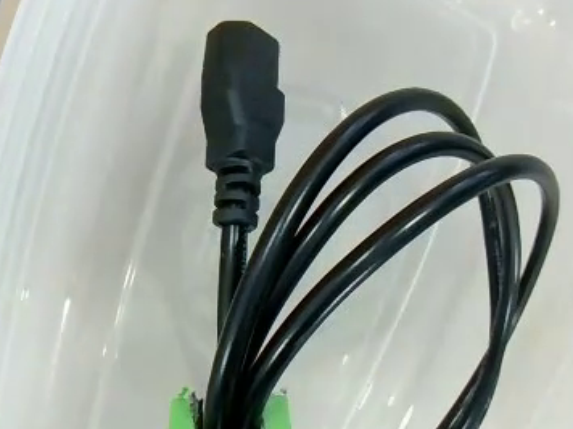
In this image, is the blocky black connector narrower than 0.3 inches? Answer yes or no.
No.
